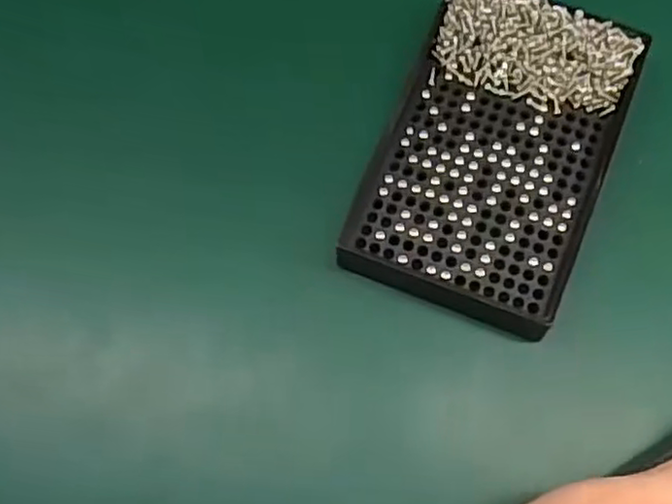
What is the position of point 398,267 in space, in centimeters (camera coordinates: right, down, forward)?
(2.5, 0.6, 26.4)

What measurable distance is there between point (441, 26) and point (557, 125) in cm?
6.4

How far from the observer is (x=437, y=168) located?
10.79 inches

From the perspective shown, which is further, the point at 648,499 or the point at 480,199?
the point at 480,199

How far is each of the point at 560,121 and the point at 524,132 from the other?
0.016m

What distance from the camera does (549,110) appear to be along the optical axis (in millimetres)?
279

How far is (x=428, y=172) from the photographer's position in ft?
0.898

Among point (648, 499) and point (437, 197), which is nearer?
point (648, 499)

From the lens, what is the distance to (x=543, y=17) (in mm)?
278

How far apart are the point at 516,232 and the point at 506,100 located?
0.059m

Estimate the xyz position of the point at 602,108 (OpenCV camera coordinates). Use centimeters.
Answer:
(11.1, -6.0, 27.6)

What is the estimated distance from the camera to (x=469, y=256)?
0.260m

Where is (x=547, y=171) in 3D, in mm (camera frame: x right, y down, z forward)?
(86, -33, 270)

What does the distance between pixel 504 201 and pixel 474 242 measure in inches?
0.84

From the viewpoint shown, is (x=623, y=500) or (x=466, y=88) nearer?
(x=623, y=500)

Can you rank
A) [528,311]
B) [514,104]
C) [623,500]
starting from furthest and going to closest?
[514,104], [528,311], [623,500]

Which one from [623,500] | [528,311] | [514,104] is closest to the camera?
[623,500]

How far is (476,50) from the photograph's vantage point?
0.286 m

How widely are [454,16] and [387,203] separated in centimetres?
8.6

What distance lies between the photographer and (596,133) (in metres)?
0.276

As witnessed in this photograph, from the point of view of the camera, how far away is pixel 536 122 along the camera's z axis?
0.913ft

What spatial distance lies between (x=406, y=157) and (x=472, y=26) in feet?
0.206

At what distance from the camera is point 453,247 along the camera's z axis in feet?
0.861
